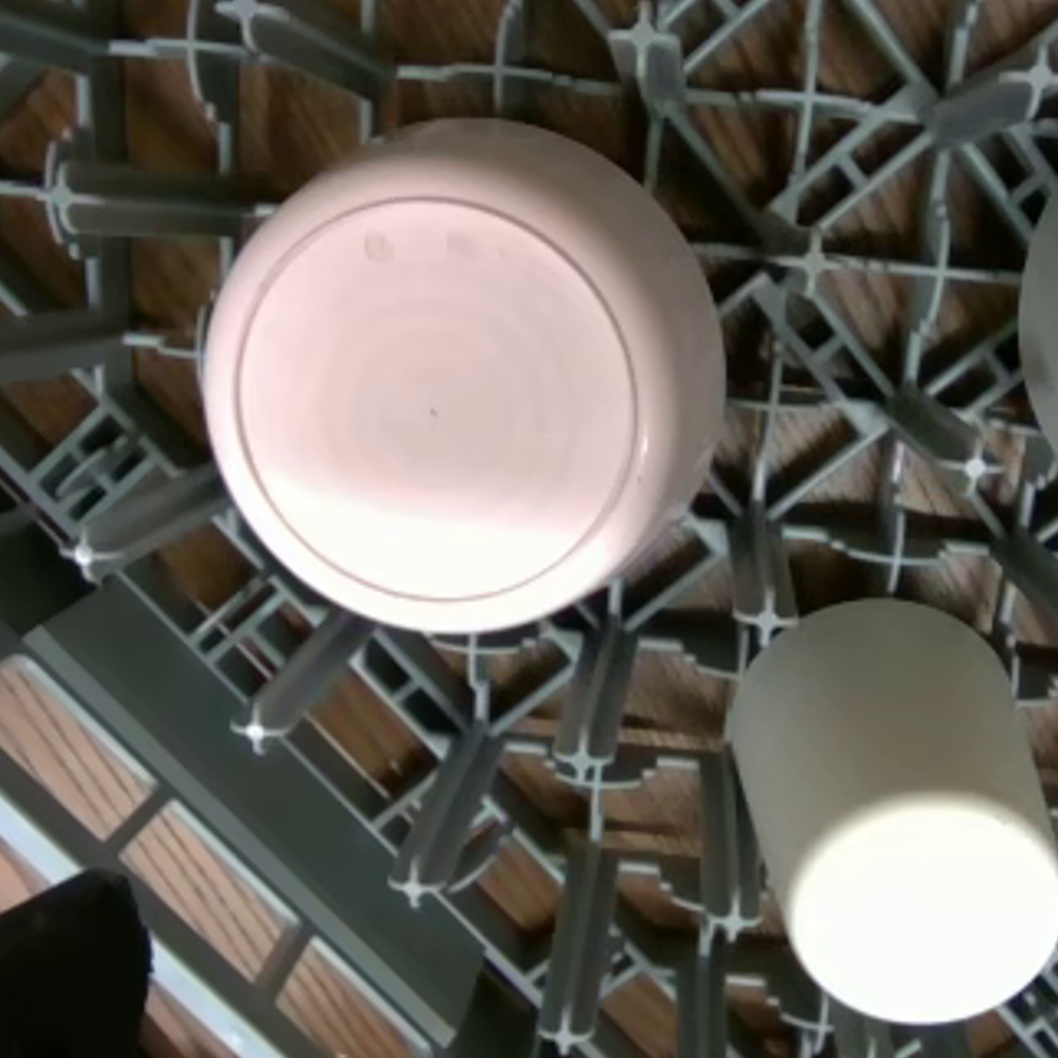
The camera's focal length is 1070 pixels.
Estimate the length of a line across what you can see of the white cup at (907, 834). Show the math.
True span ≈ 10.0 cm
Endpoints: (837, 610), (965, 1017)
Span in pixels = √((965 − 837)² + (1017 − 610)²) = 427 px
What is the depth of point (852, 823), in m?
0.213
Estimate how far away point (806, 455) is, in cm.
30.1
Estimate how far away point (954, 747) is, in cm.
22.1
